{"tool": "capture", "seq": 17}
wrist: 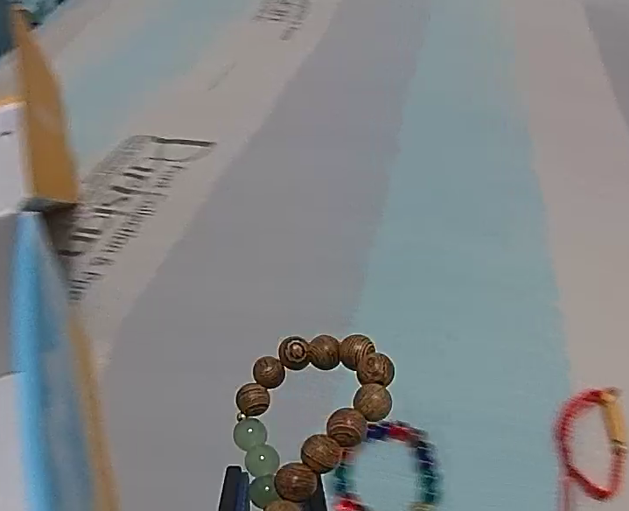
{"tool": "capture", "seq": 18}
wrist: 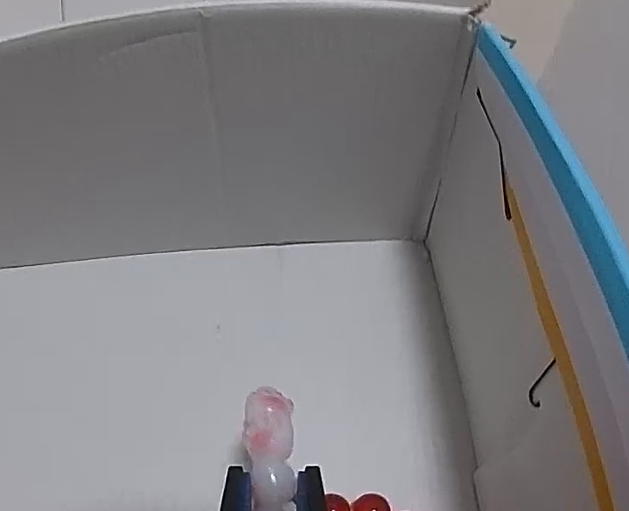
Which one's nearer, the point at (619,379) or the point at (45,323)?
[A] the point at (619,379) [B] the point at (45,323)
[A] the point at (619,379)
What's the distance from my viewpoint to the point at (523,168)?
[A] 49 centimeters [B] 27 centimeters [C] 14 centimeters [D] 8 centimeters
[C] 14 centimeters
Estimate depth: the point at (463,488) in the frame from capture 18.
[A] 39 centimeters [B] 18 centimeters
[B] 18 centimeters
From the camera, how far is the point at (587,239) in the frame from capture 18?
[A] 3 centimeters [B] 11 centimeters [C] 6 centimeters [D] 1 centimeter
[B] 11 centimeters
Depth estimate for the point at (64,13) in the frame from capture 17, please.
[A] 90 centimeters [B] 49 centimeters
[A] 90 centimeters
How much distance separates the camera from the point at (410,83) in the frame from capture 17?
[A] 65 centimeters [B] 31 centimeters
[A] 65 centimeters
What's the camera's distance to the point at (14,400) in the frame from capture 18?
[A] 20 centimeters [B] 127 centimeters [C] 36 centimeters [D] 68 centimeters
[A] 20 centimeters
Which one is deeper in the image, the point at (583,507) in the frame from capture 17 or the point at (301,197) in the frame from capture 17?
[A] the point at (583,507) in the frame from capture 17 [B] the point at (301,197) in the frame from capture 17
[B] the point at (301,197) in the frame from capture 17
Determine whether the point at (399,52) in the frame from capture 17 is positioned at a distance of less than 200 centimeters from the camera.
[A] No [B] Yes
[B] Yes
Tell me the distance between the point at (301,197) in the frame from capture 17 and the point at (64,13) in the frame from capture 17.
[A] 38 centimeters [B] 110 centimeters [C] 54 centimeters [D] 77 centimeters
[D] 77 centimeters
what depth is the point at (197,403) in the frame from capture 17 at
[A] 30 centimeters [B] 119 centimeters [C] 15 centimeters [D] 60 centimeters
[A] 30 centimeters
